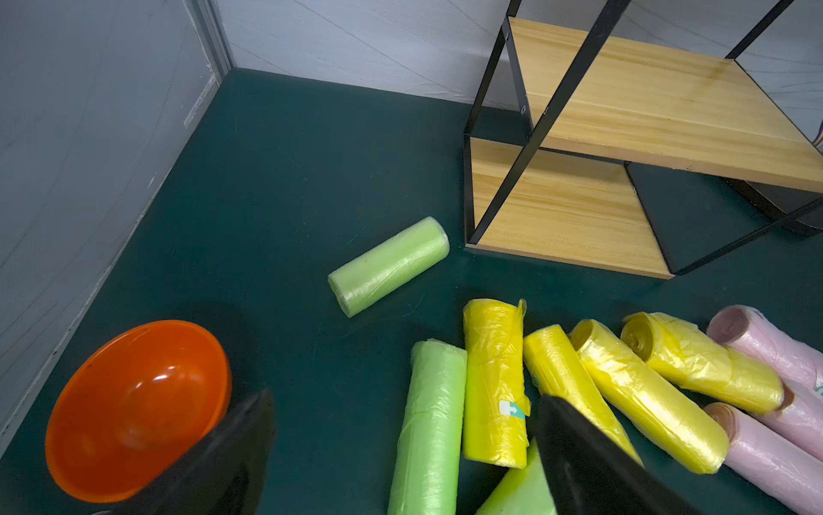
A guess about which side of the outermost yellow roll at (661, 412) the light green roll at (395, 262) is on turned out correct. Which side was guessed, right or left?
Answer:
left
If paper is unrolled rightward across the image from beyond both, which of the outermost yellow roll at (661, 412) or the light green roll at (395, 262) vanishes under it first?
Answer:
the light green roll
